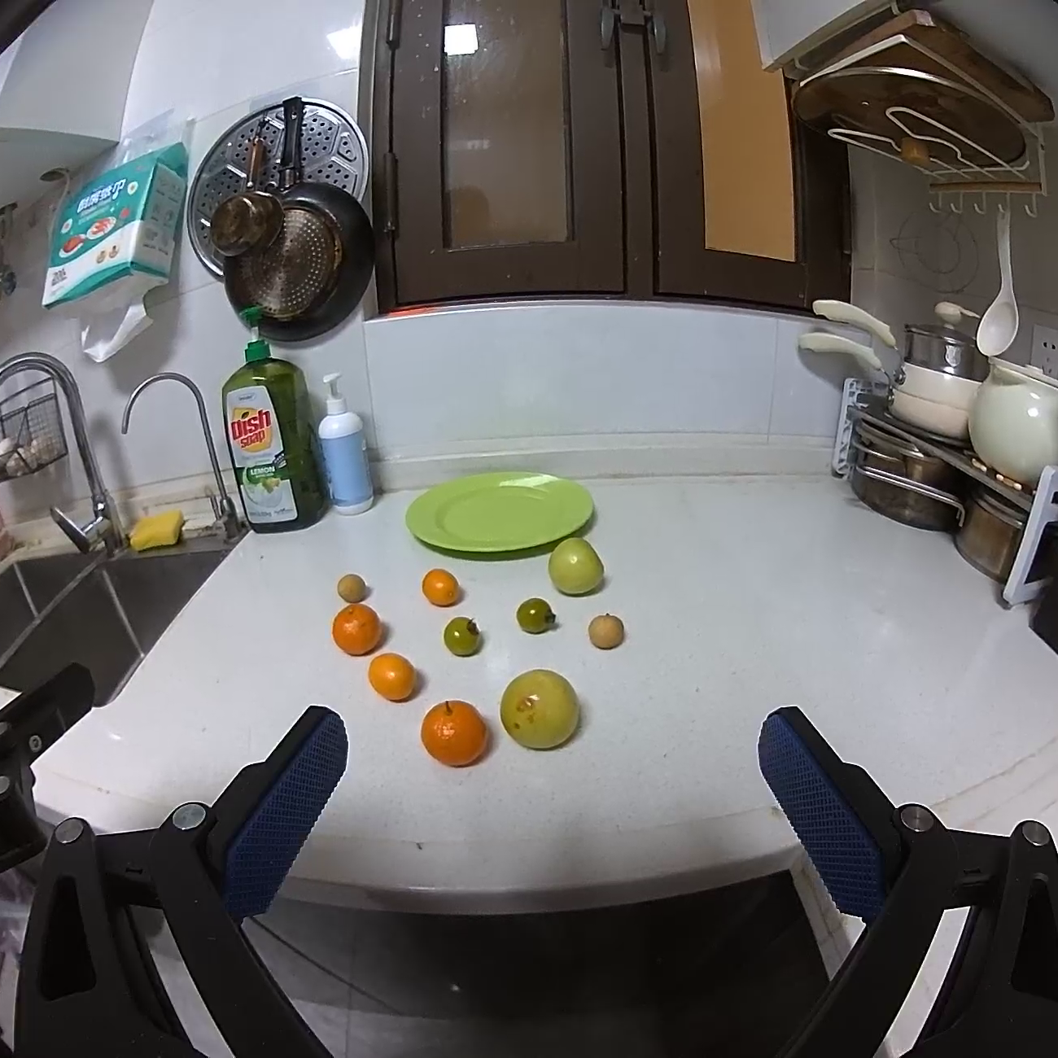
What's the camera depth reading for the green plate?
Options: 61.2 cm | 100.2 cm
61.2 cm
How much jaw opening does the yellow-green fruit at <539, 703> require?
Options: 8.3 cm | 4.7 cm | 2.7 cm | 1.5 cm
4.7 cm
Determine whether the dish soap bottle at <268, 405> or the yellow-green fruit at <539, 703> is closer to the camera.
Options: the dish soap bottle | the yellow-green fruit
the yellow-green fruit
